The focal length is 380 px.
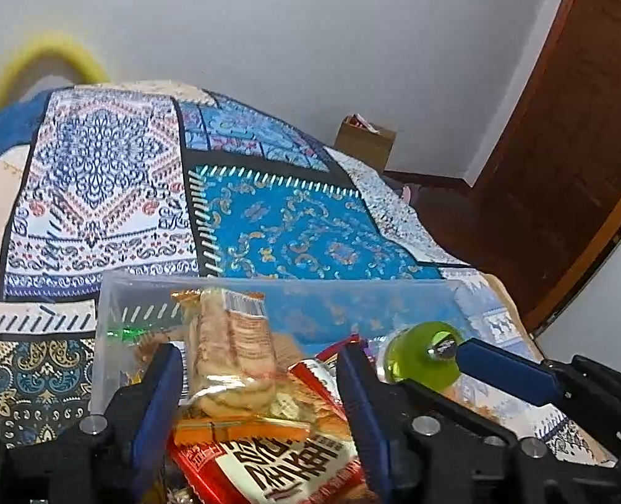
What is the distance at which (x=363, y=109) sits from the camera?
5.012 ft

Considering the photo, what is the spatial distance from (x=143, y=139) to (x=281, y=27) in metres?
1.00

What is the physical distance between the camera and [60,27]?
79.8cm

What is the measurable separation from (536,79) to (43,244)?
7.105 feet

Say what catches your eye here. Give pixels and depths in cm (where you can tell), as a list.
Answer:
- red packet [292, 475]: 11.9 cm
- patterned bedspread [292, 228]: 37.1 cm
- wooden door [620, 104]
- orange-ended cracker pack [237, 351]: 15.0 cm
- green jelly cup [422, 357]: 20.8 cm
- clear plastic box [280, 285]

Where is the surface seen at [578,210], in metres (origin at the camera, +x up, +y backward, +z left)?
(0.197, -1.500, -1.304)

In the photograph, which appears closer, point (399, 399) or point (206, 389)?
point (399, 399)

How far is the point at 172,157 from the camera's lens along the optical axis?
0.37 meters

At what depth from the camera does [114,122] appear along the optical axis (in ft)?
1.17

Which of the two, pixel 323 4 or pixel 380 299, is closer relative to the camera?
pixel 380 299

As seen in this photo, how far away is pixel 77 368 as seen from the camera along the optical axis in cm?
21.3

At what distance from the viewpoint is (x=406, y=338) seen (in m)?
0.22

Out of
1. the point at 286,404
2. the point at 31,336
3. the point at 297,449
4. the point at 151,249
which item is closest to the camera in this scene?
the point at 297,449

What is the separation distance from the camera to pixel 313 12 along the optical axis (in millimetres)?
1131

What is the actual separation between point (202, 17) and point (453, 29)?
1.07 m

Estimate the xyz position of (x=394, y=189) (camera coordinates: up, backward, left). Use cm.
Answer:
(22.9, -136.6, -31.3)

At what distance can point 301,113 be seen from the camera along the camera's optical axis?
142.1 cm

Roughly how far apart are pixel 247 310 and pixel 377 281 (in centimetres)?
10.0
